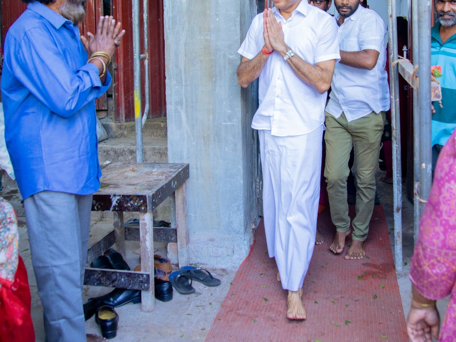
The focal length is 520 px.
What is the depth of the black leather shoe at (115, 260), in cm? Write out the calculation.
Edges: (109, 248), (124, 270)
Actual size across the line of sight ≈ 17.8 cm
Apparent size = √((124 - 109)² + (270 - 248)²) = 27 px
Depth = focal length × actual size / apparent size = 520 × 17.8 / 27 = 342.8 cm
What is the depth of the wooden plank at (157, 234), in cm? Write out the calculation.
Edges: (124, 233), (176, 234)
Actual size across the line of sight ≈ 37.4 cm
Apparent size = √((176 - 124)² + (234 - 233)²) = 52 px
Depth = focal length × actual size / apparent size = 520 × 37.4 / 52 = 374.0 cm
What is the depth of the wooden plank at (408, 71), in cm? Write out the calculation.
Edges: (397, 62), (418, 85)
Actual size across the line of sight ≈ 17.1 cm
Apparent size = √((418 - 397)² + (85 - 62)²) = 31 px
Depth = focal length × actual size / apparent size = 520 × 17.1 / 31 = 286.8 cm
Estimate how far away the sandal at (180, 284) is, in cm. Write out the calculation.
Edges: (169, 274), (195, 291)
Actual size across the line of sight ≈ 20.3 cm
Apparent size = √((195 - 169)² + (291 - 274)²) = 31 px
Depth = focal length × actual size / apparent size = 520 × 20.3 / 31 = 340.5 cm
